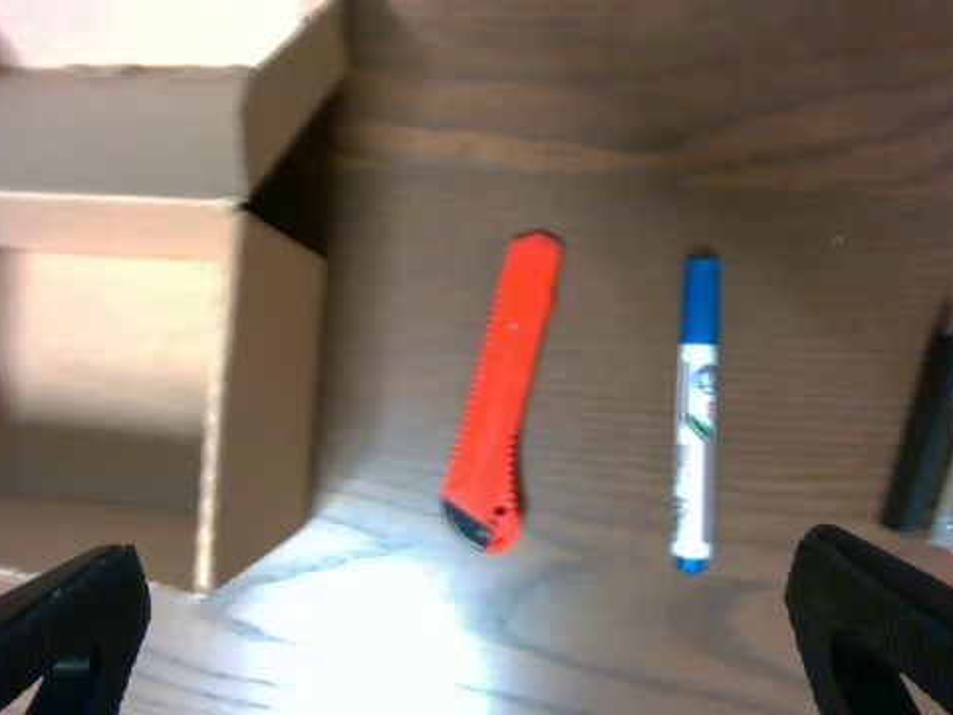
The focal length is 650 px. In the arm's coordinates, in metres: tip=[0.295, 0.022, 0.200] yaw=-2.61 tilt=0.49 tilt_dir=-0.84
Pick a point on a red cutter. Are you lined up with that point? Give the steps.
Red cutter: at (483, 489)
Going straight down, the gripper lands at: (498, 453)
Gap right in the image ≈ -0.007 m
Gap up in the image ≈ -0.017 m
Image right, in the arm's axes = (cos(yaw), sin(yaw)) = (cos(-2.61), sin(-2.61)) = (-0.862, -0.507)
Image up, in the arm's axes = (-sin(yaw), cos(yaw)) = (0.507, -0.862)
Move = gap right × image right + gap up × image up = -0.007 × (-0.862, -0.507) + (-0.017) × (0.507, -0.862) = (-0.003, 0.018) m
Goal = tip + move = (0.295, 0.022) + (-0.003, 0.018) = (0.292, 0.040) m
Distance to move = √((-0.003)² + 0.018²) = 0.018 m
Lined up (within 0.02 m)? 0.018 < 0.02, so yes
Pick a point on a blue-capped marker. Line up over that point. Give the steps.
Blue-capped marker: at (699, 326)
Going straight down, the gripper lands at: (498, 453)
Gap right in the image ≈ 0.089 m
Gap up in the image ≈ 0.057 m
Image right, in the arm's axes = (cos(yaw), sin(yaw)) = (cos(-2.61), sin(-2.61)) = (-0.862, -0.507)
Image up, in the arm's axes = (-sin(yaw), cos(yaw)) = (0.507, -0.862)
Move = gap right × image right + gap up × image up = 0.089 × (-0.862, -0.507) + 0.057 × (0.507, -0.862) = (-0.048, -0.094) m
Goal = tip + move = (0.295, 0.022) + (-0.048, -0.094) = (0.247, -0.072) m
Distance to move = √((-0.048)² + (-0.094)²) = 0.106 m
Lined up before moving (within 0.02 m)? 0.106 ≥ 0.02, so no
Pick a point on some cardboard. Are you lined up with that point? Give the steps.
Cardboard: at (72, 310)
Going straight down, the gripper lands at: (498, 453)
Gap right in the image ≈ -0.223 m
Gap up in the image ≈ 0.069 m
Image right, in the arm's axes = (cos(yaw), sin(yaw)) = (cos(-2.61), sin(-2.61)) = (-0.862, -0.507)
Image up, in the arm's axes = (-sin(yaw), cos(yaw)) = (0.507, -0.862)
Move = gap right × image right + gap up × image up = -0.223 × (-0.862, -0.507) + 0.069 × (0.507, -0.862) = (0.227, 0.054) m
Goal = tip + move = (0.295, 0.022) + (0.227, 0.054) = (0.522, 0.076) m
Distance to move = √(0.227² + 0.054²) = 0.233 m
Lined up (within 0.02 m)? 0.233 ≥ 0.02, so no
